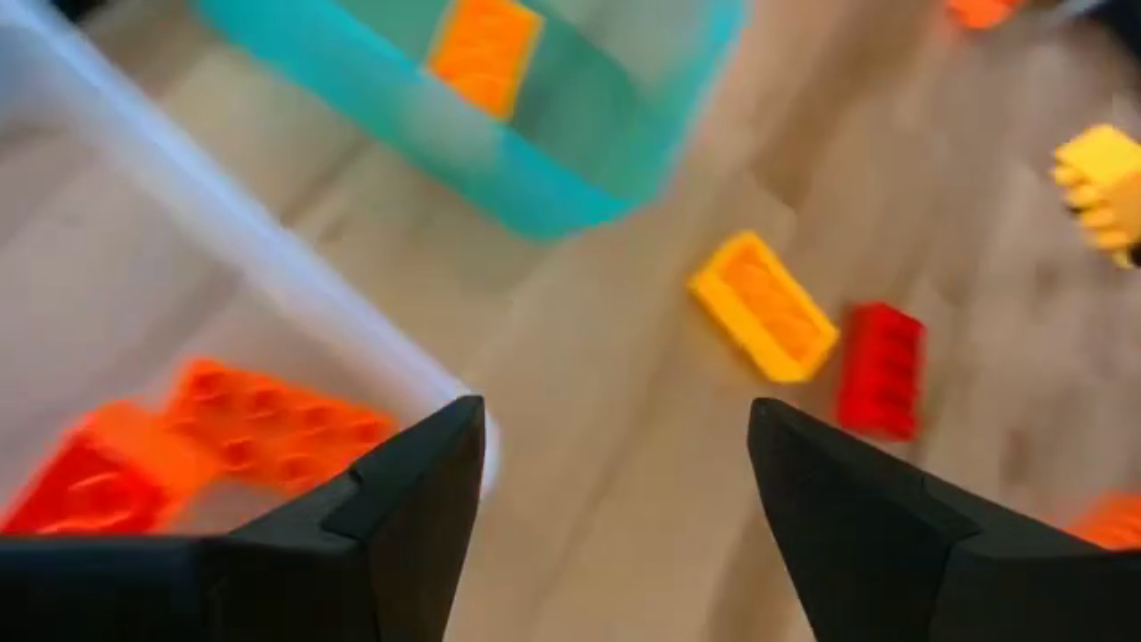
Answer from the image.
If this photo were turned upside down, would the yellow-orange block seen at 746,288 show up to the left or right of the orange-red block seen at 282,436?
left
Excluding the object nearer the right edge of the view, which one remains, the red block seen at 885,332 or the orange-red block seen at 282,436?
the orange-red block
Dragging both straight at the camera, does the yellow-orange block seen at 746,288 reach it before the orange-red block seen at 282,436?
no
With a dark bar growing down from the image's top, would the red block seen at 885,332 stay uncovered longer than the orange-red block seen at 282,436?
no
